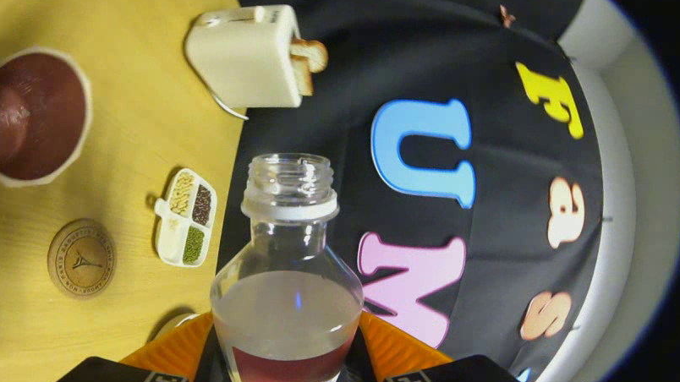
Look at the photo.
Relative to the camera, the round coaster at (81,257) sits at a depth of 18.2 centimeters.
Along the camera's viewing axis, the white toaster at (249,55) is 34.2 centimeters out.
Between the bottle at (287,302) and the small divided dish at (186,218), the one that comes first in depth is the bottle.
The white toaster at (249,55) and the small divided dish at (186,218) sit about 31.4 centimeters from each other.
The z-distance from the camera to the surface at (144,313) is 27.6 centimeters.
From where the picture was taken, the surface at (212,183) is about 54.9 centimeters away.
